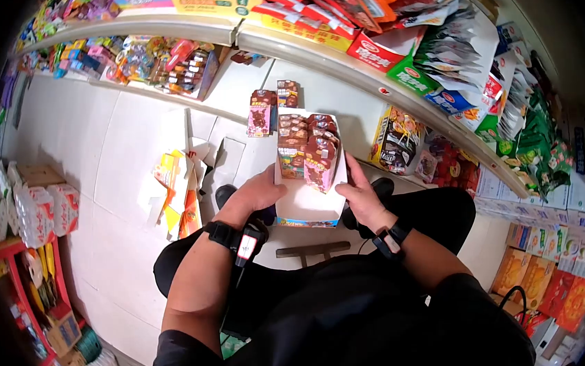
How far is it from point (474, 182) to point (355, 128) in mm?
553

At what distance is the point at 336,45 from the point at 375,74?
74 mm

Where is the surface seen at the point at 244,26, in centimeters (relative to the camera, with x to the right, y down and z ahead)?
(-7.6, -23.2, 24.9)

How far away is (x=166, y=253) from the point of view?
0.371m

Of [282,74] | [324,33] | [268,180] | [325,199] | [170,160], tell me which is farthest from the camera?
[170,160]

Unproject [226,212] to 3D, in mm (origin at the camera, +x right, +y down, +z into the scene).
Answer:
(-111, 50, 346)

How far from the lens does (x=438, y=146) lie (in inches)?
26.76

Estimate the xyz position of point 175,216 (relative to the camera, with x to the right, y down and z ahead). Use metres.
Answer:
(-0.464, 0.130, 0.741)

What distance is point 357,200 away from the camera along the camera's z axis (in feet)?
1.308

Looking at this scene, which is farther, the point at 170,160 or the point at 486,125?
the point at 170,160

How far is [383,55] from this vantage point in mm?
231

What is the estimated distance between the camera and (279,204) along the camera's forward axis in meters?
0.483

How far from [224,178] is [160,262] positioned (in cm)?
49.8

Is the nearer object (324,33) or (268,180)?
(324,33)

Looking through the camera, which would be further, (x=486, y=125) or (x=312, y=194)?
(x=312, y=194)

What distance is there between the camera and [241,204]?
14.02 inches

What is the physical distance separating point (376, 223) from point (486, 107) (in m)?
0.317

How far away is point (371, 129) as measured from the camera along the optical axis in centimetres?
69.7

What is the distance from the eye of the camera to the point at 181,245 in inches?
15.88

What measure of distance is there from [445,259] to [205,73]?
2.526ft

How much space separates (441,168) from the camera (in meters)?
0.634

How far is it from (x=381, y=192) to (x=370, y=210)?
0.480 metres

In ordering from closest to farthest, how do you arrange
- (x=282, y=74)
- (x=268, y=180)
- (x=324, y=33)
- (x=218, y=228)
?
(x=324, y=33), (x=218, y=228), (x=268, y=180), (x=282, y=74)
